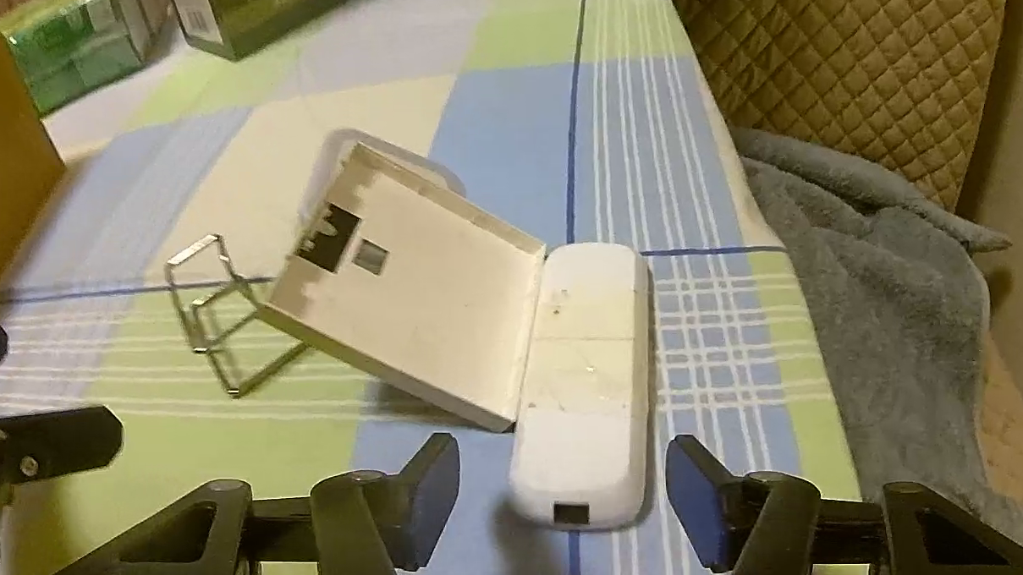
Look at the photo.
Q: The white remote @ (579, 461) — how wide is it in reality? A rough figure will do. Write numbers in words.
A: Forty millimetres.
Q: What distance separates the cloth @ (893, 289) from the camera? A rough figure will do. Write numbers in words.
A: Five hundred twenty-eight millimetres.
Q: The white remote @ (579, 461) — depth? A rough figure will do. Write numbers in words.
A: One hundred eighty-three millimetres.
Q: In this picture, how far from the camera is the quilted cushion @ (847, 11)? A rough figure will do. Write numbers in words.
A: Five hundred forty-six millimetres.
